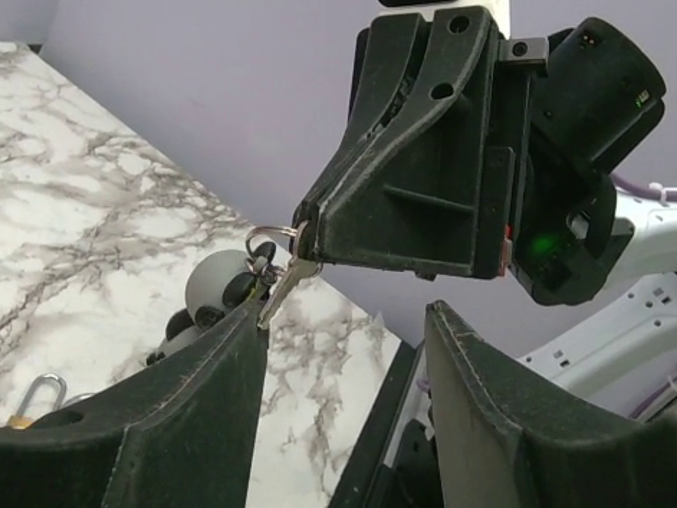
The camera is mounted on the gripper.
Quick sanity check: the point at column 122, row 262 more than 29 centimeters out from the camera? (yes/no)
Yes.
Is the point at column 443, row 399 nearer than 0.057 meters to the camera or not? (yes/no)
No.
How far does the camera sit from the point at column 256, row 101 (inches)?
The camera is 32 inches from the point at column 256, row 101.
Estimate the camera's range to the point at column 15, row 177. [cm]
Depth: 61 centimeters.
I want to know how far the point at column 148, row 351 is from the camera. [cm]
The point at column 148, row 351 sits about 53 centimeters away.
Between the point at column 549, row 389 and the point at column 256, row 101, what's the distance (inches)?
About 30 inches.
